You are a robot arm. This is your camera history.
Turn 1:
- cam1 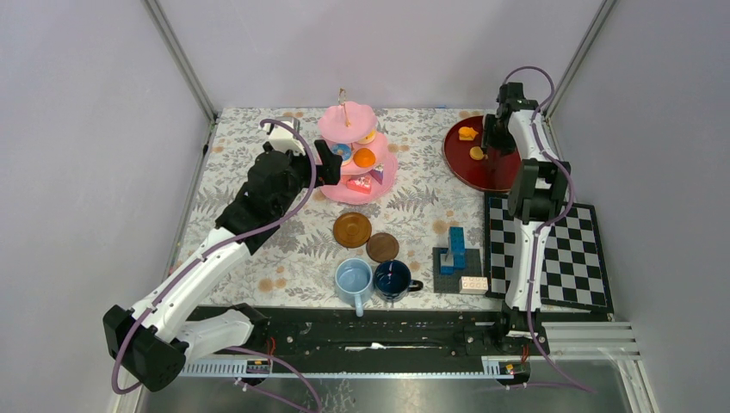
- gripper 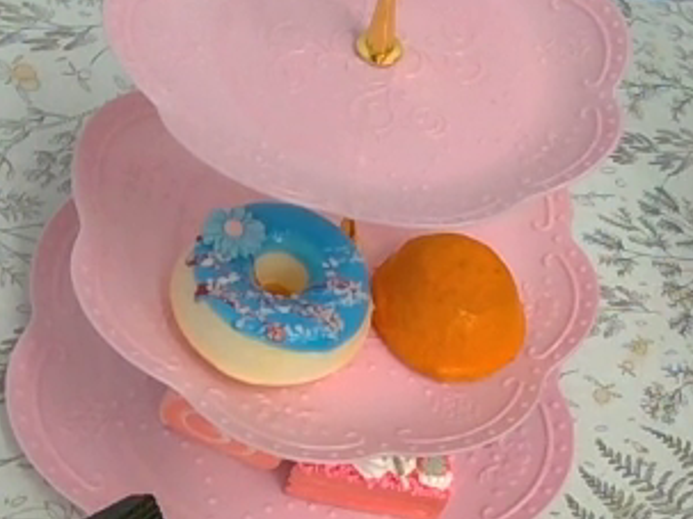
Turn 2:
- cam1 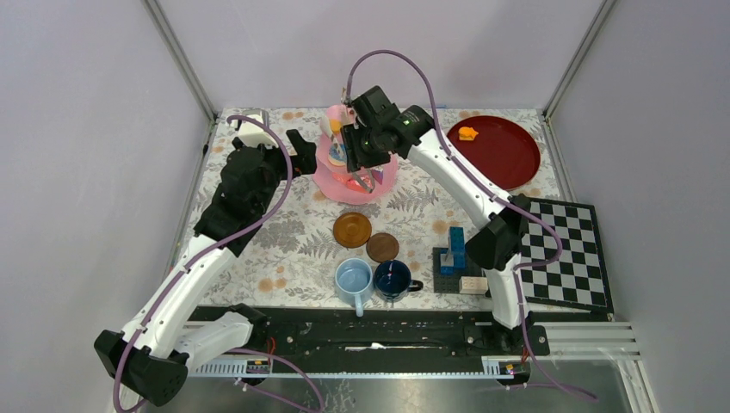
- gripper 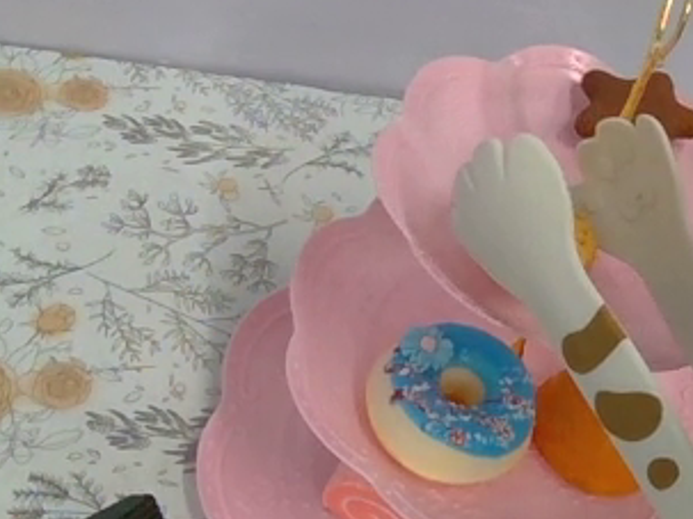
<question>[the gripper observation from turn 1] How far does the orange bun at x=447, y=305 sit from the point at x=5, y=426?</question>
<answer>205 millimetres</answer>
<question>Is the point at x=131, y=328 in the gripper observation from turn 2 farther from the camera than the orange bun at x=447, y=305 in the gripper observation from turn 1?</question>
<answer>yes</answer>
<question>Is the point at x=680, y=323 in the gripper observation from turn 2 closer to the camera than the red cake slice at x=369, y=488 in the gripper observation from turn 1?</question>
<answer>yes</answer>
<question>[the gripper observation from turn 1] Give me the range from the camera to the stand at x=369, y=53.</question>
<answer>308 millimetres</answer>
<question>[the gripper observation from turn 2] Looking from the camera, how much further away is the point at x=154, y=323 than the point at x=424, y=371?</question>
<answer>155 millimetres</answer>
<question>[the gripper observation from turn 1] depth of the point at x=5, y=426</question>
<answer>437 millimetres</answer>
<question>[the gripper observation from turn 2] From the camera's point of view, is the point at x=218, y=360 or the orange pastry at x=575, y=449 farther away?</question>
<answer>the point at x=218, y=360</answer>
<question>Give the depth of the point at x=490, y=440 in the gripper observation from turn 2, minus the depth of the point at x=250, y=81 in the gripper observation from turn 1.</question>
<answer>74 millimetres</answer>
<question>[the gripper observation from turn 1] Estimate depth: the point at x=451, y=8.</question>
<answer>324 millimetres</answer>
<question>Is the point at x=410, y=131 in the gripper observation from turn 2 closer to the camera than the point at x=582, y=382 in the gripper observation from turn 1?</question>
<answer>yes</answer>
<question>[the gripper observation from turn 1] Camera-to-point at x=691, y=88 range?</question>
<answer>654 millimetres</answer>
